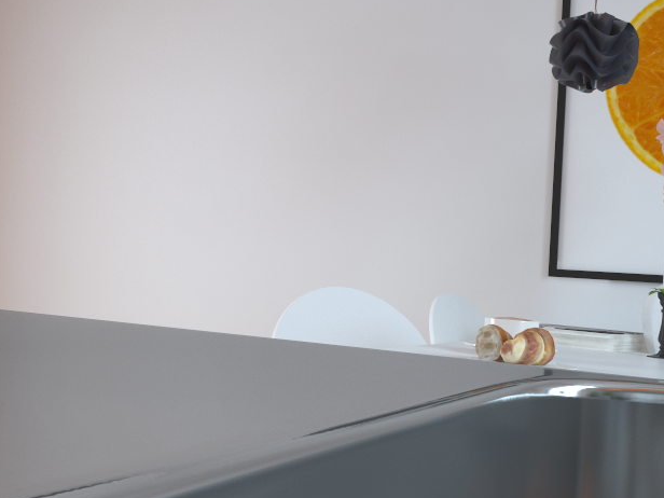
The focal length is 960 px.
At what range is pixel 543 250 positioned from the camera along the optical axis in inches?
104

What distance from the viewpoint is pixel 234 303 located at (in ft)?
10.0

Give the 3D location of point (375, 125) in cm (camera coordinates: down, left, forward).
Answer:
(-37, -13, 289)

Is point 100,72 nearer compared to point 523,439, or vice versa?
point 523,439

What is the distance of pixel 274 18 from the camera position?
3055 mm

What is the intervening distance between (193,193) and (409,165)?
0.76 metres

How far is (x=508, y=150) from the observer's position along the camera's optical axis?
8.89 ft

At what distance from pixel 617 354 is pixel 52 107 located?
227cm

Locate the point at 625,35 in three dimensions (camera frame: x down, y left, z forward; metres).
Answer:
(-0.42, -0.58, 1.90)

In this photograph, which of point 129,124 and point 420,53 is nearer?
point 420,53

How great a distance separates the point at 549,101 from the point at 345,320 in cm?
109

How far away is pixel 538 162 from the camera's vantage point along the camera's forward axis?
2.67 m

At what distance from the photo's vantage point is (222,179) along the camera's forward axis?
122 inches

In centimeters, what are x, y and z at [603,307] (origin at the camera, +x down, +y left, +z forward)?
(15, -71, 258)

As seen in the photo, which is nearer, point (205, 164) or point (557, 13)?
point (557, 13)

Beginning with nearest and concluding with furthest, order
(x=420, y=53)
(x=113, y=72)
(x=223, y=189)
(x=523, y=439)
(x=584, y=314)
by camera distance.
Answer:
(x=523, y=439) < (x=584, y=314) < (x=420, y=53) < (x=223, y=189) < (x=113, y=72)

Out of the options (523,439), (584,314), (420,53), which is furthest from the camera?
(420,53)

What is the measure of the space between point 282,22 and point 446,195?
31.4 inches

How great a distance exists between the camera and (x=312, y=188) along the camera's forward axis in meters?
2.96

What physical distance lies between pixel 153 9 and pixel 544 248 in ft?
5.19

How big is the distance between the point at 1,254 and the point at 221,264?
96 centimetres

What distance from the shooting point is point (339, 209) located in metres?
2.92

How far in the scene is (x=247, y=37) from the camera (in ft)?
10.2
